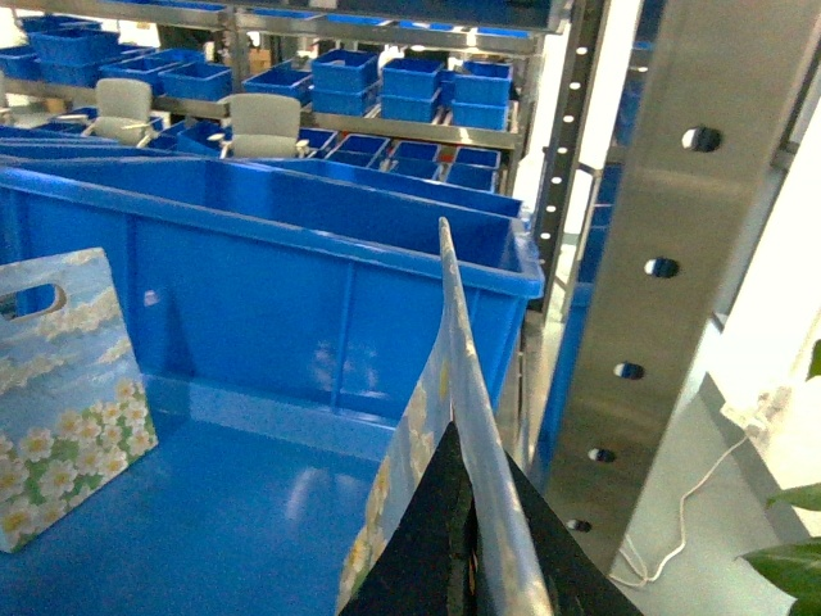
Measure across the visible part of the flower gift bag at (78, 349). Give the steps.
True span ≈ 16.5 cm
Opposite edges: (78, 252), (78, 504)
Span in pixels = 504 - 252 = 252 px
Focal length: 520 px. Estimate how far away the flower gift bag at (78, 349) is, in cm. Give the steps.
Distance from the camera = focal length × true span / span in pixels = 520 × 16.5 / 252 = 34.0 cm
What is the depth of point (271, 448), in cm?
42.2
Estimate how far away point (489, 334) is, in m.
0.405
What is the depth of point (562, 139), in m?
0.800
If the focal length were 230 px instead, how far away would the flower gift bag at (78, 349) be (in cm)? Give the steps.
Distance from the camera = focal length × true span / span in pixels = 230 × 16.5 / 252 = 15.1 cm
